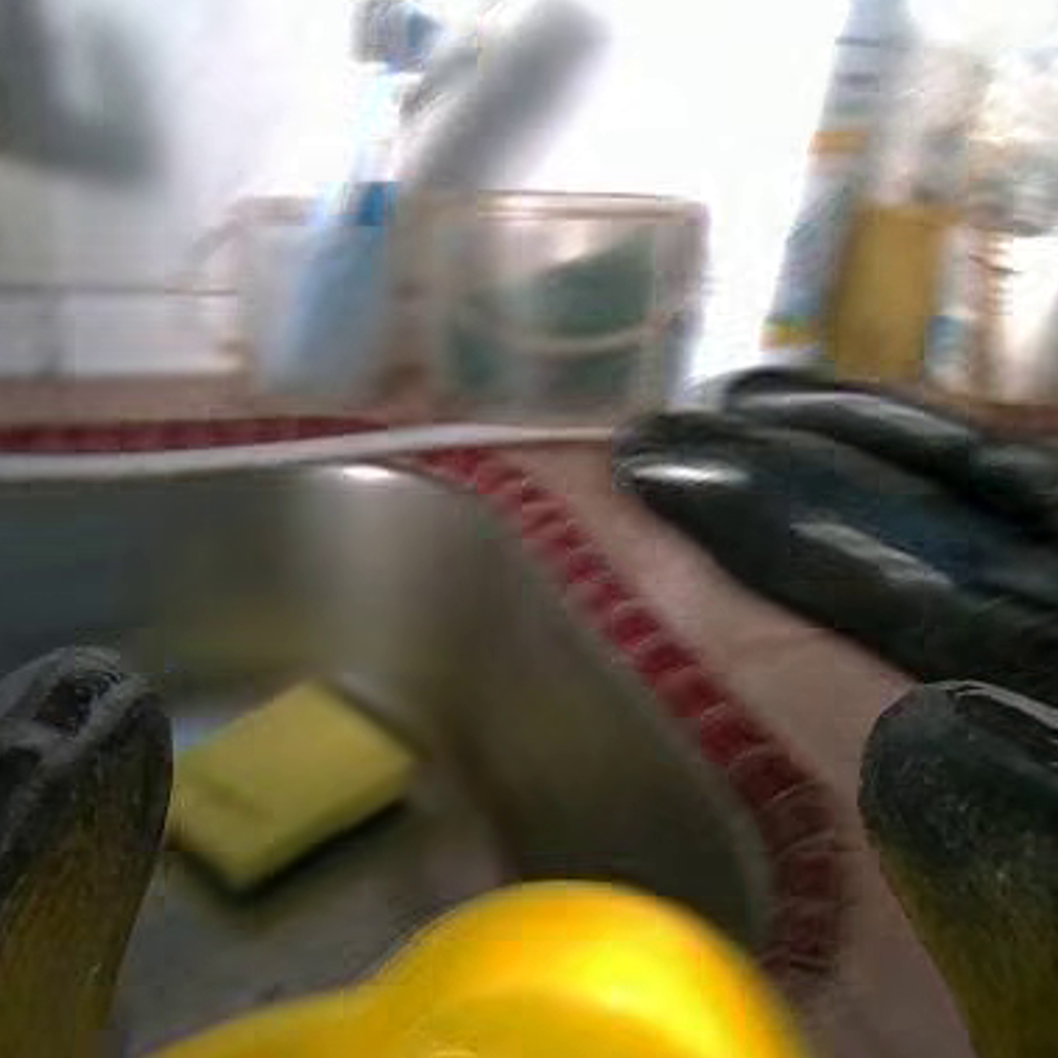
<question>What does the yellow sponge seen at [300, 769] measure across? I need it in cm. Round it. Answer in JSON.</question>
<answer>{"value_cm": 10}</answer>
